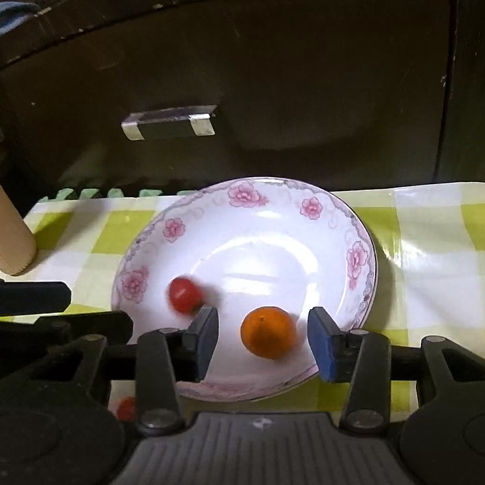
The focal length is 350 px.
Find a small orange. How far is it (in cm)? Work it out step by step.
Position in the image: (267, 330)
Edge pixels: (240, 332), (295, 332)
Apparent span = 295 - 240 = 55 px
Actual span ≈ 3.3 cm
Distance from the camera = focal length * actual span / apparent span = 350 * 3.3 / 55 = 21.0 cm
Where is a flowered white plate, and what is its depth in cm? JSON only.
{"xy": [283, 243], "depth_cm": 27.2}
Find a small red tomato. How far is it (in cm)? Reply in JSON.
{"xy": [186, 298], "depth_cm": 23.1}
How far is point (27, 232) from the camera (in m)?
0.31
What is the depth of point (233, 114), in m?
0.28
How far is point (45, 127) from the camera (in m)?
0.34
